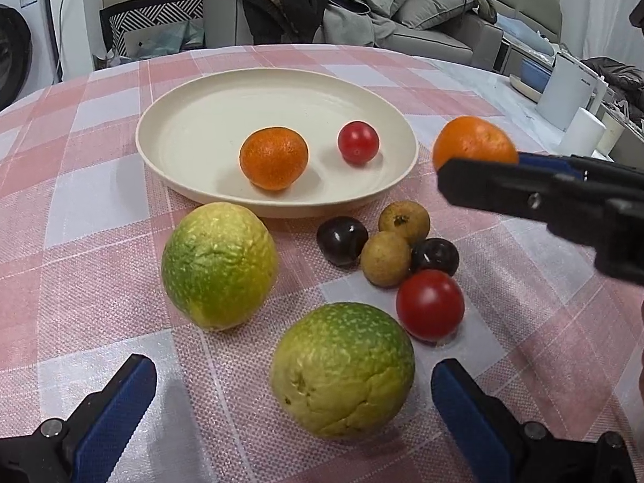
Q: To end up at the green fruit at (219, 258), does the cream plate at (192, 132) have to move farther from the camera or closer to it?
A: Closer
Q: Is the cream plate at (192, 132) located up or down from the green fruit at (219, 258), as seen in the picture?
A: Up
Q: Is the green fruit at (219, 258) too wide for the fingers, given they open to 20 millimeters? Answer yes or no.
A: Yes
